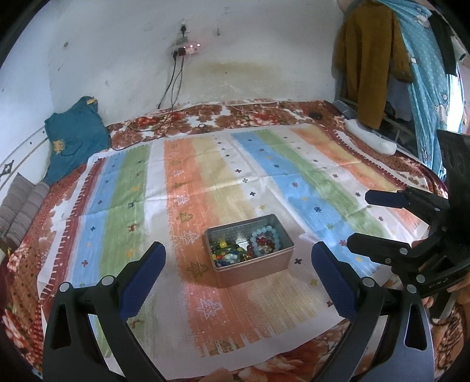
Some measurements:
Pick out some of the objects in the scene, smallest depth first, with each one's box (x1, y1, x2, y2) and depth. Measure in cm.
1. metal rectangular box: [204, 214, 295, 288]; 35.4 cm
2. striped blanket: [38, 124, 427, 379]; 49.7 cm

